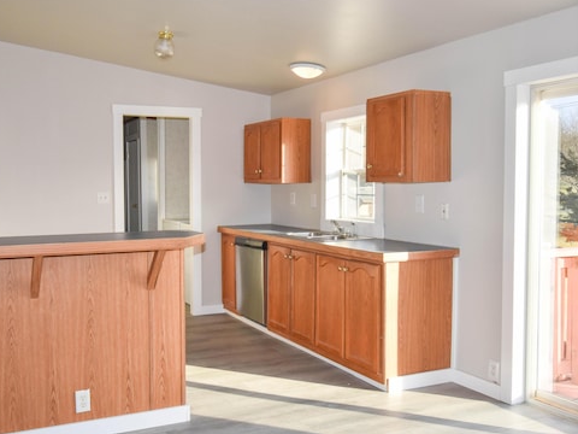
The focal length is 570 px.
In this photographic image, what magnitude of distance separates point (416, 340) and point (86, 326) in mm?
2190

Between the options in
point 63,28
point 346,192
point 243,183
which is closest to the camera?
point 63,28

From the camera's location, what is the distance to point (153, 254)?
10.6 ft

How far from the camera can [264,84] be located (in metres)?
5.93

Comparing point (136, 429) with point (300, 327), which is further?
point (300, 327)

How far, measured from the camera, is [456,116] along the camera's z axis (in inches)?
159

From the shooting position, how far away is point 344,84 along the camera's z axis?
5164mm

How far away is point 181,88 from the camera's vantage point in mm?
5949

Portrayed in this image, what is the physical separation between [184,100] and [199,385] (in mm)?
3174

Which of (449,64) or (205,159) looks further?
(205,159)

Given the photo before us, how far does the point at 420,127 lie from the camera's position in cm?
399

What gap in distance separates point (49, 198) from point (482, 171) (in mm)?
3888

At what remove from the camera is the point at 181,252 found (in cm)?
335

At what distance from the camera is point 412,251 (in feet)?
12.8

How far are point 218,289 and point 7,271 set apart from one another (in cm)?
349

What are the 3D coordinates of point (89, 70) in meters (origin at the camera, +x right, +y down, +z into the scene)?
(-1.97, -1.45, 5.51)

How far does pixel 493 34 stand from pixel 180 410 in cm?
306

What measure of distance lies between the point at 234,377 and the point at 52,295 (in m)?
1.62

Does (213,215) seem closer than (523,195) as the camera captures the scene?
No

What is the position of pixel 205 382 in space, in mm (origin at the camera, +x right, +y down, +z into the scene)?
(-594, 1172, 4015)

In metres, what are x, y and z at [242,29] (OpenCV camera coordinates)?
(-0.34, -1.38, 4.17)

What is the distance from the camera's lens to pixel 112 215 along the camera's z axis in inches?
221

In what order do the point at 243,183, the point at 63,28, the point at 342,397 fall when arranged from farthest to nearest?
1. the point at 243,183
2. the point at 63,28
3. the point at 342,397
